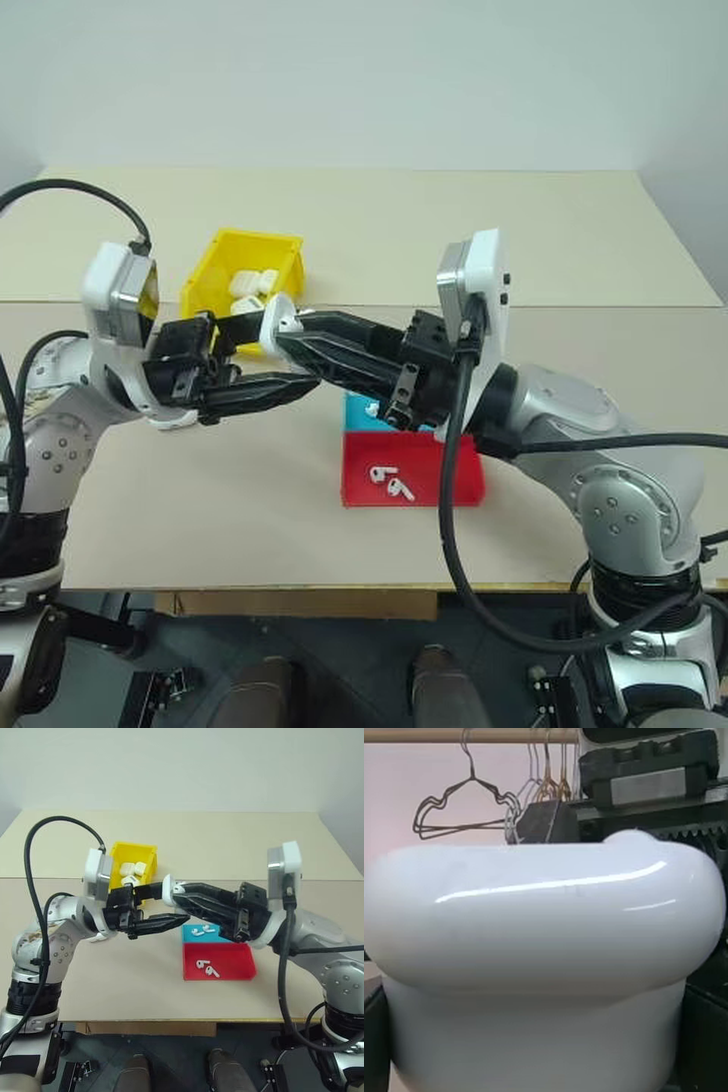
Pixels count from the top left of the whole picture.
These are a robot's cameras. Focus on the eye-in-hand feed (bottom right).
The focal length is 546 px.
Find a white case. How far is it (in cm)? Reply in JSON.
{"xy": [539, 979], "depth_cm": 7.8}
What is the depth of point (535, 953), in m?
0.07
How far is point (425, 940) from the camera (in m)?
0.08
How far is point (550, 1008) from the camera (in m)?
0.09
